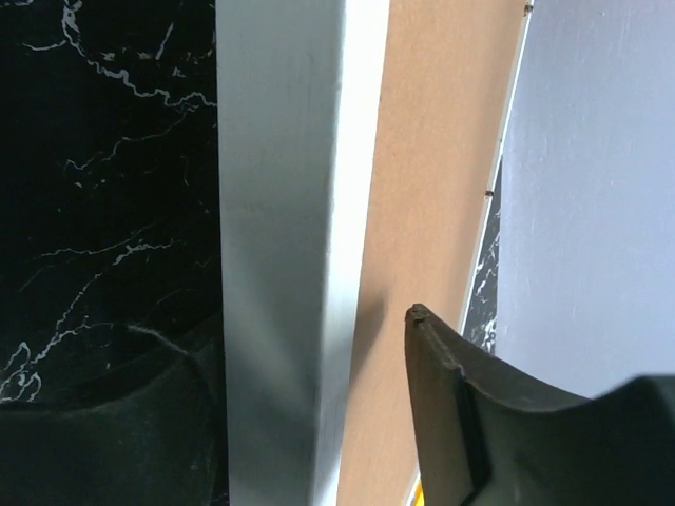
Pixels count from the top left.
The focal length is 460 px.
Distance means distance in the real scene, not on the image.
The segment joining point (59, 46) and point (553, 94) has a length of 0.547 metres.
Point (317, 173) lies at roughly 0.078 metres from the camera.
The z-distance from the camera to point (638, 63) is 0.493 metres.
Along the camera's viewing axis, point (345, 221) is 0.085 metres out.
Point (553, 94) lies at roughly 0.550 metres from the camera.
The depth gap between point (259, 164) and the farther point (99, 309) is 0.101 metres.
